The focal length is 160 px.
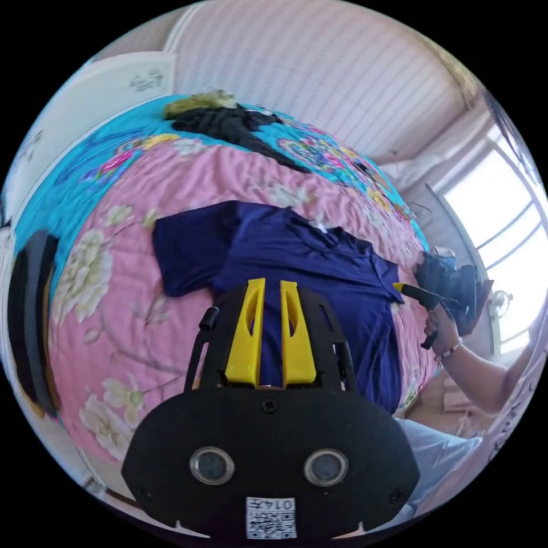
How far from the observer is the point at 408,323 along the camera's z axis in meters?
0.45

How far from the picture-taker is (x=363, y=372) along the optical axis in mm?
307

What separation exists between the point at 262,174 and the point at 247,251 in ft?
0.98

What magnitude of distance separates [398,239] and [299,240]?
2.129ft

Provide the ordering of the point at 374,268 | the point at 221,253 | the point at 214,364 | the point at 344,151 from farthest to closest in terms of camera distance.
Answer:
the point at 344,151 > the point at 374,268 > the point at 221,253 > the point at 214,364

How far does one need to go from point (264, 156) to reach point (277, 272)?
50.1 cm

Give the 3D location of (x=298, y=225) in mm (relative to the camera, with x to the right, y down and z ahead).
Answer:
(57, -140, 399)

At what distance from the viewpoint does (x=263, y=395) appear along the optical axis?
0.05 meters

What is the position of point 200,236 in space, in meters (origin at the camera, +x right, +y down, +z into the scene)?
(-0.146, -0.082, 0.281)

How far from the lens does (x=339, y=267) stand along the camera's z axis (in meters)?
0.40

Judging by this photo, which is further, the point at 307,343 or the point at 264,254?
the point at 264,254

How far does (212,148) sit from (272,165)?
22.5 cm

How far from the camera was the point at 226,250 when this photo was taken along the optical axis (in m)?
0.29

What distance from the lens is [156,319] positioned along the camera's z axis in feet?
0.66

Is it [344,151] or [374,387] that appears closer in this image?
[374,387]

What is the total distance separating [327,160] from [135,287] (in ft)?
3.45

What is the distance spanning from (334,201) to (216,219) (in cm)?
43.7

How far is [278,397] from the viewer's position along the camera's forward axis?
48 millimetres

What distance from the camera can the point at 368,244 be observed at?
19.66 inches

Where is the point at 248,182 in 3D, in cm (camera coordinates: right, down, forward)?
(-7.9, -27.1, 39.7)

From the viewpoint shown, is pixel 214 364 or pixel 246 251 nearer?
pixel 214 364

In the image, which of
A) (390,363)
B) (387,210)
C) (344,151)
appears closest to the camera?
(390,363)

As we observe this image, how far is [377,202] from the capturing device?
804 mm
